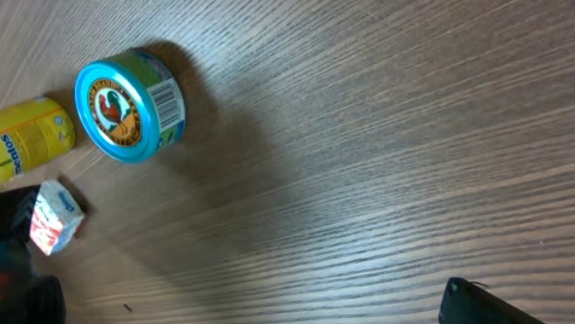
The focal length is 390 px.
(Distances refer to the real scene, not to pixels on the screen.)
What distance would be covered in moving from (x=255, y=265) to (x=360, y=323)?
8.6 cm

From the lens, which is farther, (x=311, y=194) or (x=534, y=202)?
(x=311, y=194)

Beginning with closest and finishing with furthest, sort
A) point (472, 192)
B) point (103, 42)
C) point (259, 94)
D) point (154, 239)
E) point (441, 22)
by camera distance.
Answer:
point (441, 22) → point (472, 192) → point (259, 94) → point (103, 42) → point (154, 239)

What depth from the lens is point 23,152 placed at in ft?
0.94

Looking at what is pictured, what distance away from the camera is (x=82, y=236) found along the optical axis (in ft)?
1.35

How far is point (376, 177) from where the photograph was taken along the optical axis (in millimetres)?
226

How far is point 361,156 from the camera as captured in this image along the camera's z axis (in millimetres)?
224

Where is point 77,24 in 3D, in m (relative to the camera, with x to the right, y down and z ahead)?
(-0.156, -0.102, 0.274)

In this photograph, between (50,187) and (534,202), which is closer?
(534,202)

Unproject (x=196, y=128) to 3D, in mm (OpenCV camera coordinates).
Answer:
(-64, -23, 268)

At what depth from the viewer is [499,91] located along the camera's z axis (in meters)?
0.18

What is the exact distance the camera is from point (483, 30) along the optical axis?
172 millimetres

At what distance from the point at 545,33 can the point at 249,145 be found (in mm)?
163

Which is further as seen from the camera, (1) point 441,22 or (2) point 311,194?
(2) point 311,194

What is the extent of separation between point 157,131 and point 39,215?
0.724 ft

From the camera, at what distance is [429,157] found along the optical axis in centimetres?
20.8

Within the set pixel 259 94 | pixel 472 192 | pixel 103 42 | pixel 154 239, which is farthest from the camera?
pixel 154 239

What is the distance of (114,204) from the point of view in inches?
14.09

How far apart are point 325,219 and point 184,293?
0.19 meters

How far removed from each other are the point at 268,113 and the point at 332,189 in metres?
0.06

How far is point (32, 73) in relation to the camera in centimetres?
32.5

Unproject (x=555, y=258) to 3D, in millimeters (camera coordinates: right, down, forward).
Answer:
(130, 47, 204)

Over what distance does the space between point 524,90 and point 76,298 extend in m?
0.54
